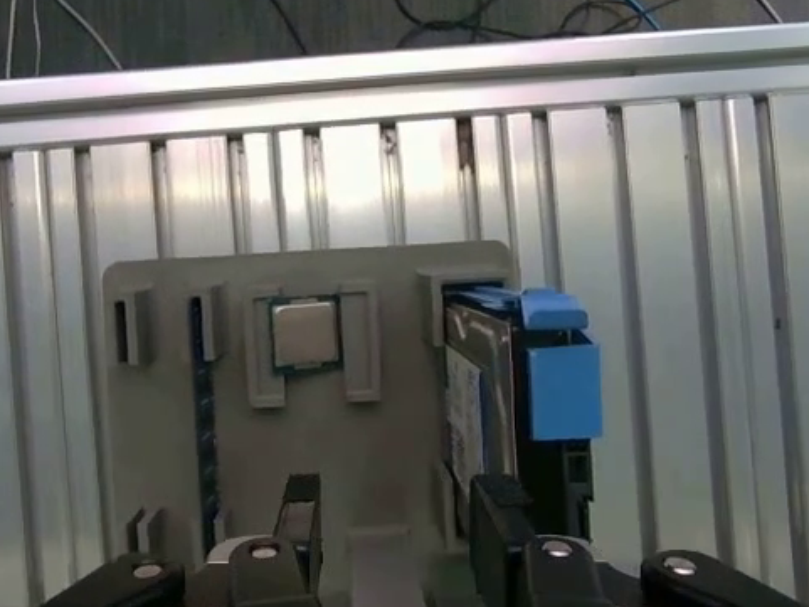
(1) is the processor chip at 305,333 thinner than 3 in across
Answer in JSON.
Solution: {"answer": true}
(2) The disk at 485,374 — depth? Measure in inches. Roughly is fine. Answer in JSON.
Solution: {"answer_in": 9}
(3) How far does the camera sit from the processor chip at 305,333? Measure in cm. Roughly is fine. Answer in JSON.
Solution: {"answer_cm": 33}
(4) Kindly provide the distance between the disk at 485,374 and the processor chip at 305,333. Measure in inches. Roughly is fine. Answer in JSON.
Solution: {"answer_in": 5}
